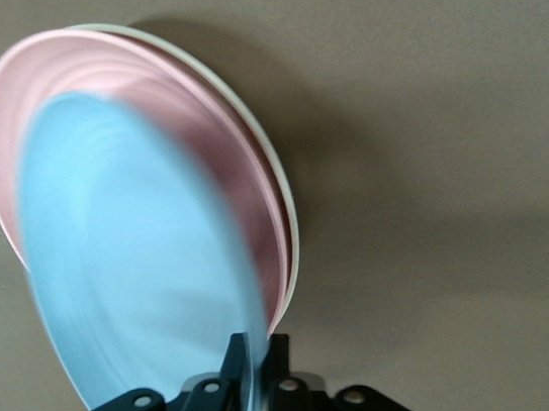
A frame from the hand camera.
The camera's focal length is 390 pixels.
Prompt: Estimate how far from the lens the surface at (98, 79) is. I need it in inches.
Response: The depth is 8.0 inches.

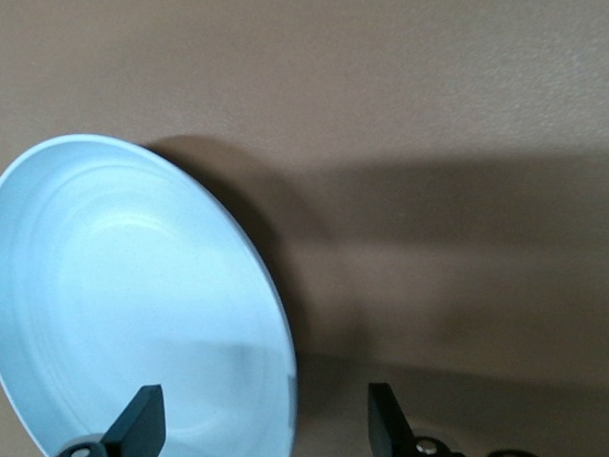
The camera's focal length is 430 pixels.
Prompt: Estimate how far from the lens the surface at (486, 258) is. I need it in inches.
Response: The depth is 5.7 inches.

